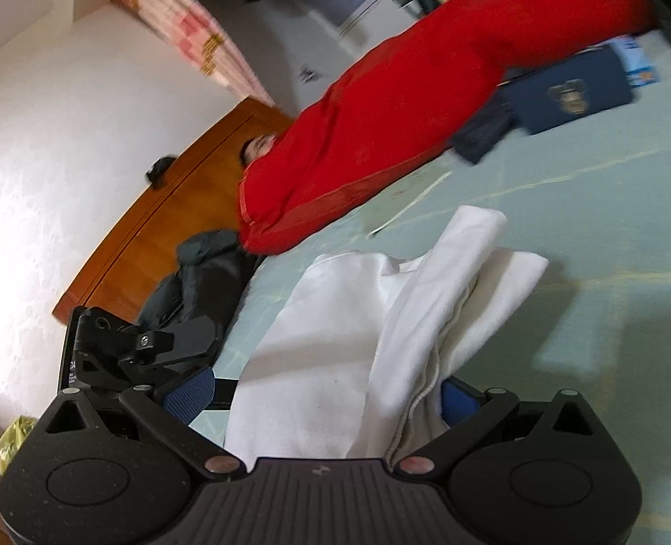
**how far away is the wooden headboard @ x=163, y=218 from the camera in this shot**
123.2 centimeters

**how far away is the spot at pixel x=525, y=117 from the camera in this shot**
37.6 centimeters

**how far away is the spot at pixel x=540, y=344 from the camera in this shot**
20.0 centimeters

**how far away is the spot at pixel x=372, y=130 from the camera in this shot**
67.6 centimeters

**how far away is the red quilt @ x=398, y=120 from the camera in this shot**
62.5 centimeters

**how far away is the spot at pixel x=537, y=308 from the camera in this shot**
22.2 centimeters

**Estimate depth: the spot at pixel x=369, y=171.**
67.0 centimeters

